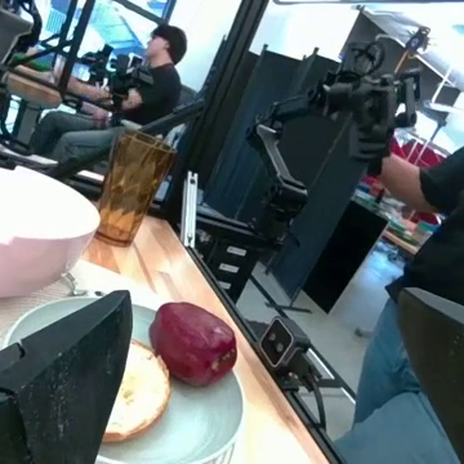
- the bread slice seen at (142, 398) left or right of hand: left
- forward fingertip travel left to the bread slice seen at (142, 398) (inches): 5.8
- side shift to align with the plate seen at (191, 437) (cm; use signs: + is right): -3.9
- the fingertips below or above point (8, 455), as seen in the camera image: above
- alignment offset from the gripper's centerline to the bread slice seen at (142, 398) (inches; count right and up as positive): -2.9, -6.3
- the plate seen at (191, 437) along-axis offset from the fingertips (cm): 15.1
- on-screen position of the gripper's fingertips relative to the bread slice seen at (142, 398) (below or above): above
